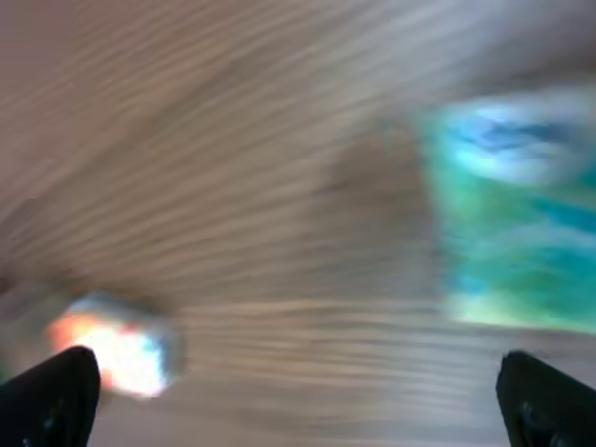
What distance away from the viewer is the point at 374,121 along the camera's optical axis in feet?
0.517

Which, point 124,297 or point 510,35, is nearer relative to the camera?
point 510,35

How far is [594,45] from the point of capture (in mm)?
119

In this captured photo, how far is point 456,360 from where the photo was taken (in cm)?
17.7

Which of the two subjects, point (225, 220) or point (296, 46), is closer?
point (296, 46)

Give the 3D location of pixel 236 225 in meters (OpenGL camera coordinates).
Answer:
(-0.031, -0.001, -0.207)

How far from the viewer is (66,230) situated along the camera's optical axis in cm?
27.6

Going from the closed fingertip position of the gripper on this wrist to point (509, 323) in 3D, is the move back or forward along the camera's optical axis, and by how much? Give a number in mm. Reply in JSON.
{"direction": "forward", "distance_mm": 37}

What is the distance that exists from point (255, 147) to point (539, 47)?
0.381 feet

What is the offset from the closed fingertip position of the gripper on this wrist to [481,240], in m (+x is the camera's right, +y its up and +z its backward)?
(0.056, 0.029, -0.031)

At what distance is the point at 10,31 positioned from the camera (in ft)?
0.763

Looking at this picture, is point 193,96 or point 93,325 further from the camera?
point 93,325

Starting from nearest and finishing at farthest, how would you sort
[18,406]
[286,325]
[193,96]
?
1. [18,406]
2. [193,96]
3. [286,325]

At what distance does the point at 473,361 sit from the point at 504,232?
0.258 ft

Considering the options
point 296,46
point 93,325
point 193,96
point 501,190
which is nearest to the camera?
point 501,190

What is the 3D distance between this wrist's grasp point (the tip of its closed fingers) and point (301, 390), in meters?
0.147

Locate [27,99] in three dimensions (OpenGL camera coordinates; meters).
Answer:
(-0.165, 0.075, -0.247)

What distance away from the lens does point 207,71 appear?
183 mm

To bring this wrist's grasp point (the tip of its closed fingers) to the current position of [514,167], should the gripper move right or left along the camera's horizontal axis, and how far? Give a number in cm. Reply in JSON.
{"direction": "right", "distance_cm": 6.1}

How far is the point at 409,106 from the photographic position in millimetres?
150

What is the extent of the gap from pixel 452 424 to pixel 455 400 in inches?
0.58

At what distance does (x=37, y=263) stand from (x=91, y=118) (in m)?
0.147

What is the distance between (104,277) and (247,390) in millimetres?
123

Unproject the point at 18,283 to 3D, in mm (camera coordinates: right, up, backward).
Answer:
(-231, -50, -335)

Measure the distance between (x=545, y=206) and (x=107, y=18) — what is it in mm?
209

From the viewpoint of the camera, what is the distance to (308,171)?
0.178 metres

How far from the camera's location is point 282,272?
0.205 m
